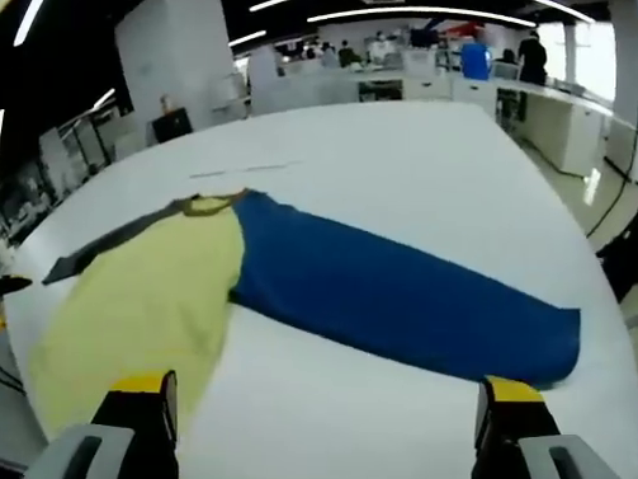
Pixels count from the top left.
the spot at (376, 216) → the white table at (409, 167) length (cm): 13.8
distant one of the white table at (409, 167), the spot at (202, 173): spot at (202, 173)
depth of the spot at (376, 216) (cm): 29.8
